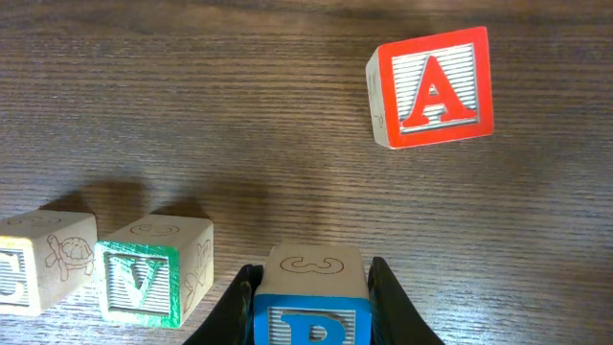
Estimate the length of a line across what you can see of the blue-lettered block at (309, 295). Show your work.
Physical size ≈ 2.9 cm
Edges: (255, 295), (368, 295)
Size in the image = 368 - 255 = 113 px
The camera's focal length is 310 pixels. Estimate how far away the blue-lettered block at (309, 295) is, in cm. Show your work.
Depth = focal length × physical size / size in the image = 310 × 2.9 / 113 = 8.0 cm
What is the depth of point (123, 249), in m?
0.104
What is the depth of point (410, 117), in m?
0.090
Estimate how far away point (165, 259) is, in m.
0.103
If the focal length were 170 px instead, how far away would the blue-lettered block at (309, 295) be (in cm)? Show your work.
Depth = focal length × physical size / size in the image = 170 × 2.9 / 113 = 4.4 cm
